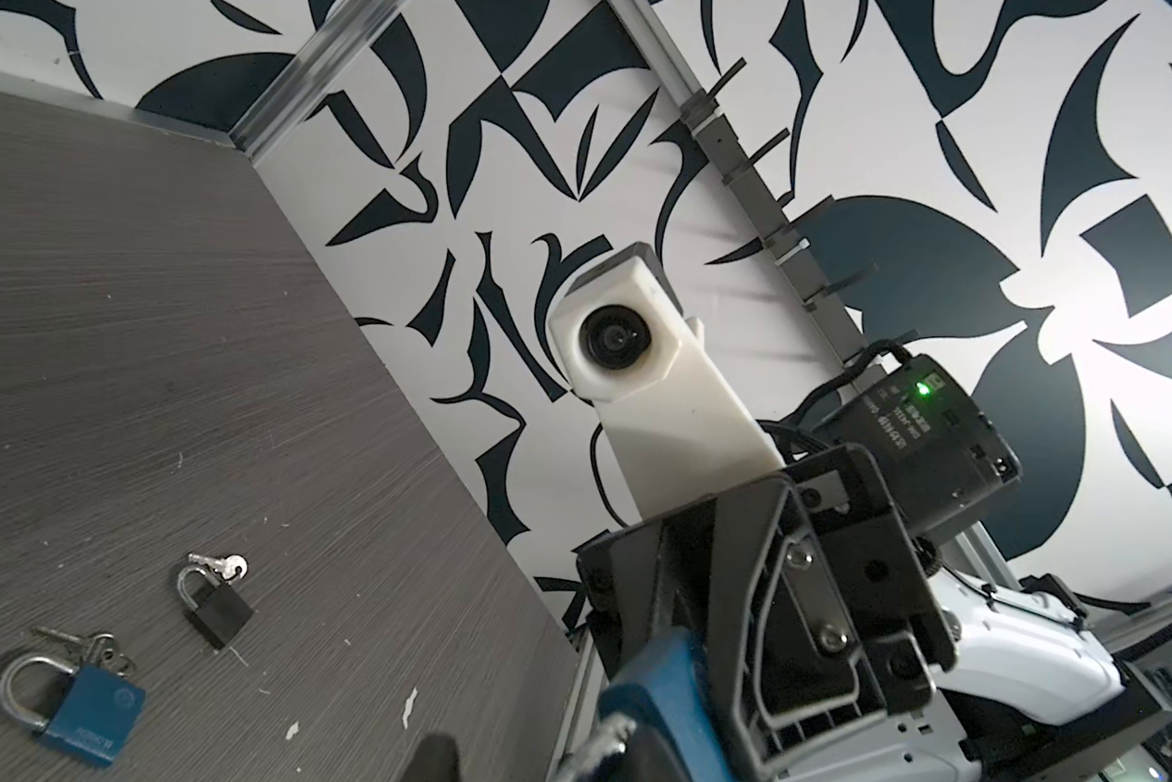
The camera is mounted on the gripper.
the blue padlock near (90, 724) real width (mm):
60
nearer item, the blue padlock near (90, 724) vs the dark padlock near (219, 611):
blue padlock
distance between the blue padlock near (90, 724) and the dark padlock near (219, 611) (mm):
96
